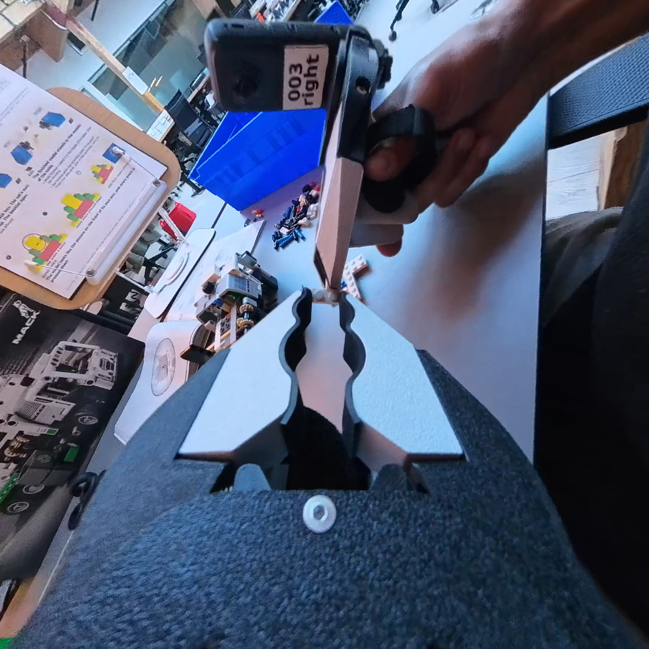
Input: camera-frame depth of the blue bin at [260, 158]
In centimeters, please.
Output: 42.4 cm
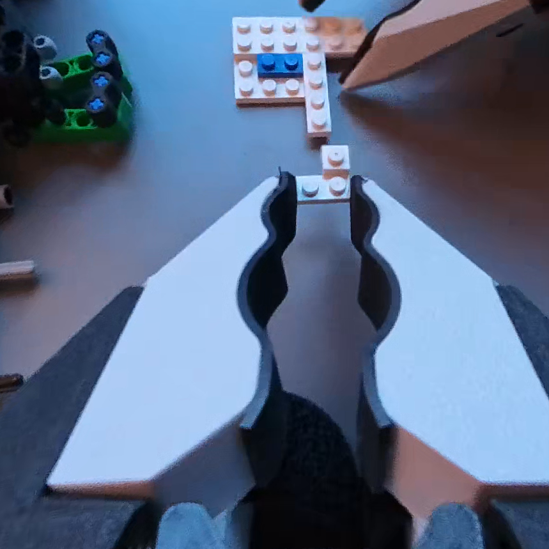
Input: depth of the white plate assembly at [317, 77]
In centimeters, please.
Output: 17.3 cm
